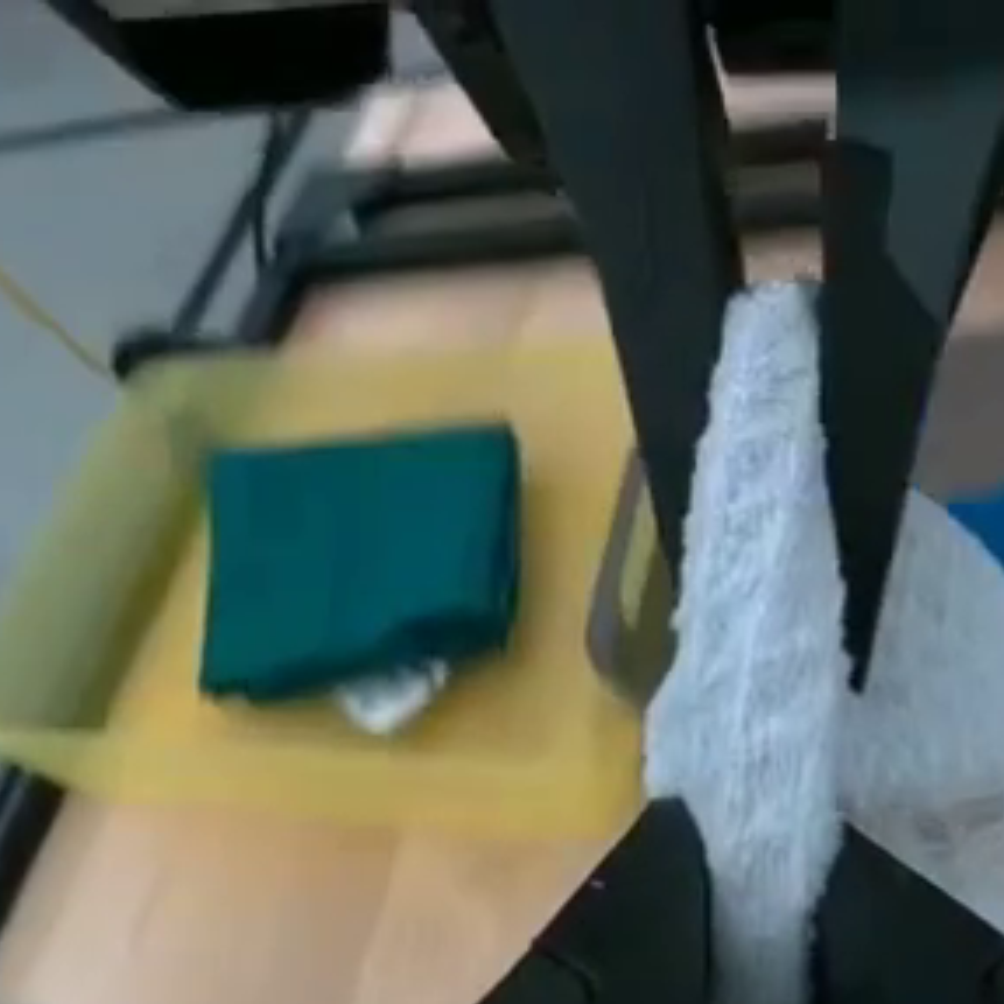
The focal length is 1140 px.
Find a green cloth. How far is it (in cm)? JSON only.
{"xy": [358, 526], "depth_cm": 40.7}
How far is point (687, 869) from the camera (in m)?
0.089
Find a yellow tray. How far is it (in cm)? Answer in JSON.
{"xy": [78, 701], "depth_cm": 43.2}
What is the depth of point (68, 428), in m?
1.863
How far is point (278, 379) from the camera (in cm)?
49.7
